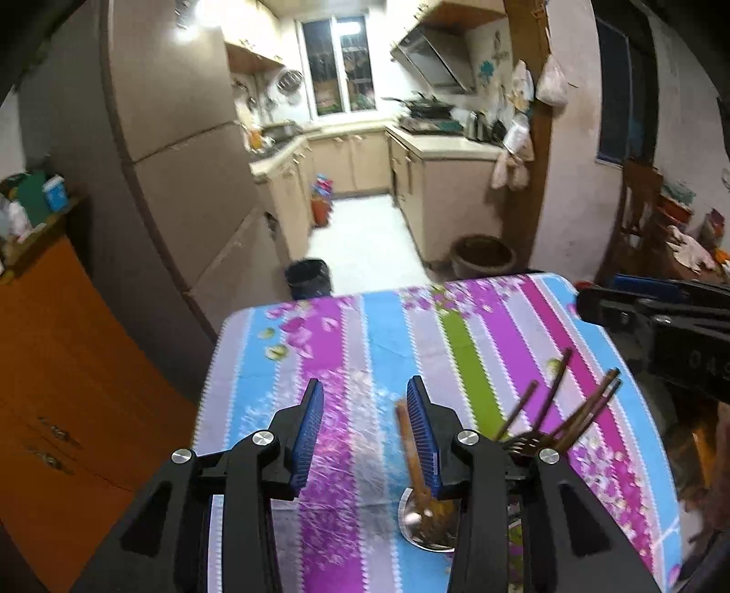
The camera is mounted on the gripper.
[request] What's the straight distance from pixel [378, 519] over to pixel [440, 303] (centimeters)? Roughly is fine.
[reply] Somewhere around 39 centimeters.
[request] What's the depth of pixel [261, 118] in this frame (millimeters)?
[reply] I'd estimate 2391 millimeters.
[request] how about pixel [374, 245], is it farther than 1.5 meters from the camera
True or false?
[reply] true
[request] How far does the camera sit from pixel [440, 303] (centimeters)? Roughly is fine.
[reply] Roughly 53 centimeters.
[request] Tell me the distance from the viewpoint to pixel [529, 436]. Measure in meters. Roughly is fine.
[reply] It's about 0.20 meters away.
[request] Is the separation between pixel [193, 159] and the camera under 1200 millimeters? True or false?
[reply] true
